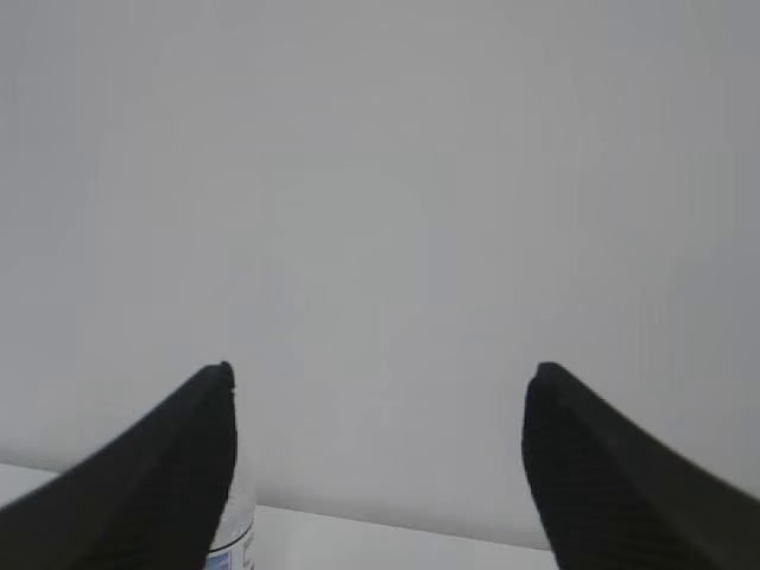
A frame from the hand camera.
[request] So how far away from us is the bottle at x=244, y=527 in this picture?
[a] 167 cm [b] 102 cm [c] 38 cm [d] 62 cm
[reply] c
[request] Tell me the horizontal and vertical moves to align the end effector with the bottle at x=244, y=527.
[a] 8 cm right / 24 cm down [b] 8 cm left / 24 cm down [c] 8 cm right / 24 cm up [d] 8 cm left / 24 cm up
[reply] b
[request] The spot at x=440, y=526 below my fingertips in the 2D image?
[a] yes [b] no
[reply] a
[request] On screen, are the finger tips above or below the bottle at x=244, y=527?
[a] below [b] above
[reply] b
